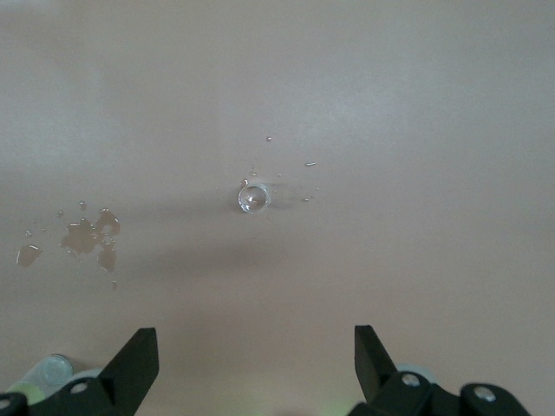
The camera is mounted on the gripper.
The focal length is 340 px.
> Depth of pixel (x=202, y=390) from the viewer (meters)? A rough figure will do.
0.70 meters
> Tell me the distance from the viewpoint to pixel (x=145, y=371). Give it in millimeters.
144 millimeters
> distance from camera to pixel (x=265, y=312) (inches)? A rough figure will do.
26 inches
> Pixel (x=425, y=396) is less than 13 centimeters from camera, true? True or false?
true
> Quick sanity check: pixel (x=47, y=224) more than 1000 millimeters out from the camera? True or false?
false
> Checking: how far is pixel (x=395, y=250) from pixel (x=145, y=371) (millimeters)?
571 millimeters
